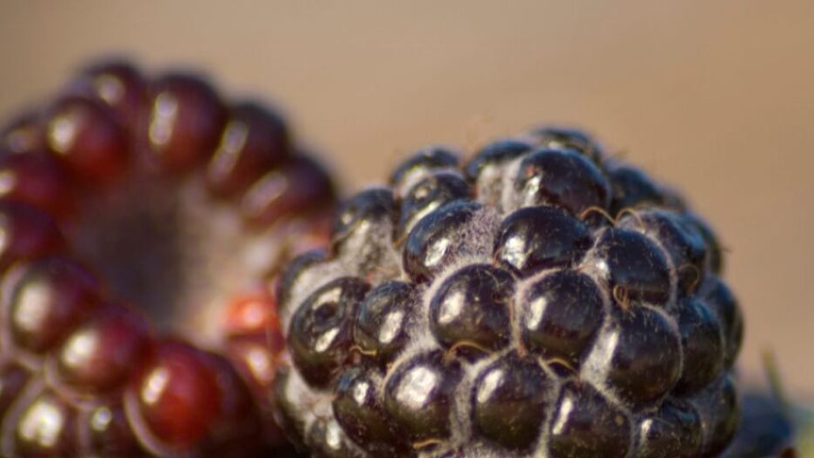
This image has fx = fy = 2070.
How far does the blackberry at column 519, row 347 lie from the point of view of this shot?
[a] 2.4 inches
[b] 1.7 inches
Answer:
[a] 2.4 inches
